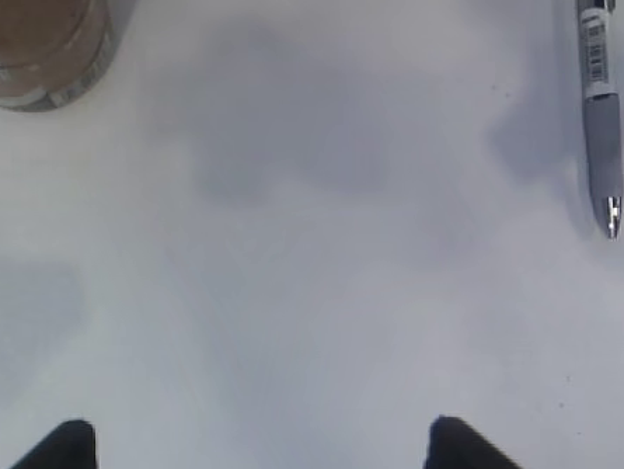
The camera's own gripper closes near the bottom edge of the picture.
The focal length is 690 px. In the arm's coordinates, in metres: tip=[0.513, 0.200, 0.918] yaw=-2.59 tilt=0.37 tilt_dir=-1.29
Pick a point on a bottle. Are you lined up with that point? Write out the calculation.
Bottle: at (21, 35)
Where the gripper would land: (215, 364)
Error right in the picture ≈ -0.057 m
Error up in the picture ≈ 0.097 m
Picture right, in the arm's axes = (cos(yaw), sin(yaw)) = (cos(-2.59), sin(-2.59)) = (-0.852, -0.524)
Picture up, in the arm's axes = (-sin(yaw), cos(yaw)) = (0.524, -0.852)
Move = error right · picture right + error up · picture up = -0.057 · (-0.852, -0.524) + 0.097 · (0.524, -0.852) = (0.099, -0.053) m
Target = tip + move = (0.513, 0.200) + (0.099, -0.053) = (0.612, 0.147) m
Distance to move = √(0.099² + (-0.053)²) = 0.112 m
Lined up (within 0.02 m)? 0.112 ≥ 0.02, so no
